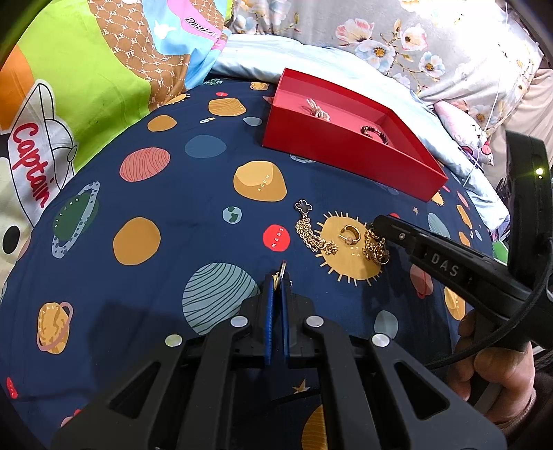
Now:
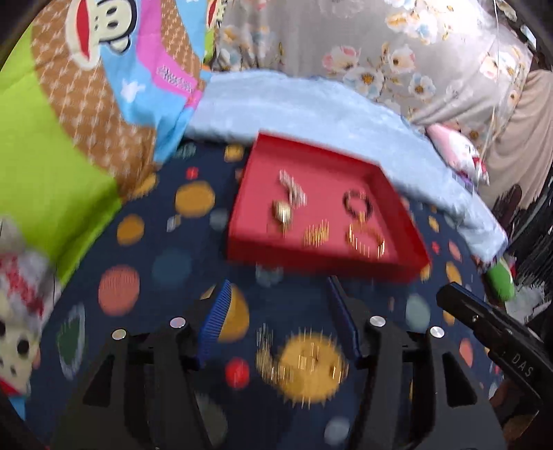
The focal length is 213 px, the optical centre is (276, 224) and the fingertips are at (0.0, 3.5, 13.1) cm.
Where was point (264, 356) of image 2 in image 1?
[305, 226]
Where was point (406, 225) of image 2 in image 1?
[420, 150]
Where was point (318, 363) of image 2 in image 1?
[359, 244]
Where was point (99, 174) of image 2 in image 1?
[136, 76]
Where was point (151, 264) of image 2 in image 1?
[183, 144]
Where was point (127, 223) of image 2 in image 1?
[158, 118]
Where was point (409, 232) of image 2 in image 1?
[423, 157]
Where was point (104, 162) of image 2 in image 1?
[141, 71]
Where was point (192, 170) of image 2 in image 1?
[221, 92]
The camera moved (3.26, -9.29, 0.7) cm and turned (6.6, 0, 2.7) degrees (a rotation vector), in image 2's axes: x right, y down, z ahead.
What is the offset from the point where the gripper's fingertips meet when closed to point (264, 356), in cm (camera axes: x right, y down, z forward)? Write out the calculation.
In image 1: (305, 226)
Lens distortion: too large to triangulate
Estimated depth ~ 15.5 cm
Right of the camera ~ -1.0 cm
Down from the camera ~ 11.1 cm
From the fingertips = (right, down, depth) - fingertips = (-1.0, 11.1, 15.5) - (0.0, 3.5, 13.1) = (-1.0, 7.6, 2.4) cm
Between the fingers? no
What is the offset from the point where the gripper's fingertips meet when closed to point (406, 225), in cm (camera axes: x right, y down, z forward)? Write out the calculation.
In image 1: (420, 150)
Lens distortion: too large to triangulate
Estimated depth ~ 27.2 cm
Right of the camera ~ 19.1 cm
Down from the camera ~ 0.0 cm
From the fingertips = (right, down, depth) - fingertips = (19.1, 0.0, 27.2) - (0.0, 3.5, 13.1) = (19.1, -3.5, 14.1) cm
Between the fingers? no
